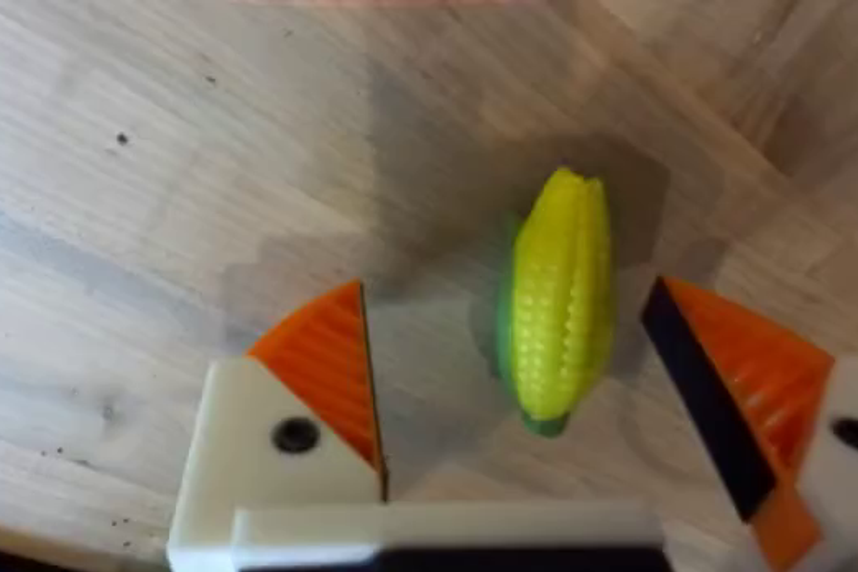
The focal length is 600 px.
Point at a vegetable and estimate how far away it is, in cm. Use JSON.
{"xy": [559, 299], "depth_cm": 18.5}
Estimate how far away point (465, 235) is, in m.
0.205
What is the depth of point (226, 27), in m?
0.169
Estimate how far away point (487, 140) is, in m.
0.192
